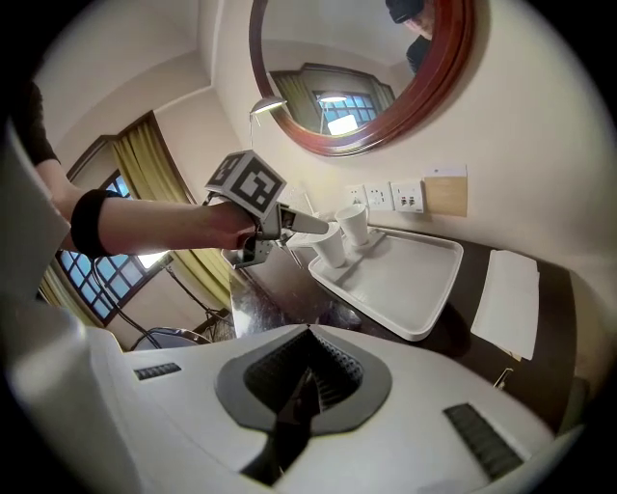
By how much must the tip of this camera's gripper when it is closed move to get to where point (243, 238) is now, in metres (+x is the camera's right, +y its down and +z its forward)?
(-0.091, -0.069, 0.096)

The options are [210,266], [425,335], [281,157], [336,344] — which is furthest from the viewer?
[210,266]

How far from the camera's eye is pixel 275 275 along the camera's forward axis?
496 mm

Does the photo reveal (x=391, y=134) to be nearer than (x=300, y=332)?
No

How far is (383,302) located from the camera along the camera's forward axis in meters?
0.240

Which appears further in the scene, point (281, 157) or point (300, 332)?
point (281, 157)

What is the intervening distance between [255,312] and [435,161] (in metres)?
0.586

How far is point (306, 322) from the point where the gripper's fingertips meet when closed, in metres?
0.211

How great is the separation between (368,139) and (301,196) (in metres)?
0.515

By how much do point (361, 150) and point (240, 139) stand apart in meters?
1.207

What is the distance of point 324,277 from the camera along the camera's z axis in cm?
35.5

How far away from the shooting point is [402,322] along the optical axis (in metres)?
0.194

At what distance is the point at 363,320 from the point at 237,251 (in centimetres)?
24.8

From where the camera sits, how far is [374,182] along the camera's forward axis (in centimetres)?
40.2

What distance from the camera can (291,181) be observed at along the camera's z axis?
32.05 inches

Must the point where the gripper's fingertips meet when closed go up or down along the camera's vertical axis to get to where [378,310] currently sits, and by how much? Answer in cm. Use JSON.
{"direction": "down", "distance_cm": 5.4}

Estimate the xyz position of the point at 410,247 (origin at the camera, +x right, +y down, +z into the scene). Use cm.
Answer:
(23.8, -0.5, 30.6)

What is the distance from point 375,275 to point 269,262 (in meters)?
0.435

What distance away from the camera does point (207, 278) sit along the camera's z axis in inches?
49.55

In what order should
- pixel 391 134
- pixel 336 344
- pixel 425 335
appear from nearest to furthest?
pixel 336 344 → pixel 425 335 → pixel 391 134

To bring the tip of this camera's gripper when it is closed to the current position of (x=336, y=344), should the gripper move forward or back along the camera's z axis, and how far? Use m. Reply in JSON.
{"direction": "back", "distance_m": 0.025}

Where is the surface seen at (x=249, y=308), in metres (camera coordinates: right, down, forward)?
(-0.186, 0.179, 0.407)

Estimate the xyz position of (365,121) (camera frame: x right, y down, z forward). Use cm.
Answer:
(14.1, -32.7, 28.5)

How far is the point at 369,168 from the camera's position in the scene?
0.386m

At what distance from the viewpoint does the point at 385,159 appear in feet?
1.084

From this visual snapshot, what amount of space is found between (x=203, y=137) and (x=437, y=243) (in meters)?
1.638

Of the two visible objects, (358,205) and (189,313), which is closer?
(358,205)
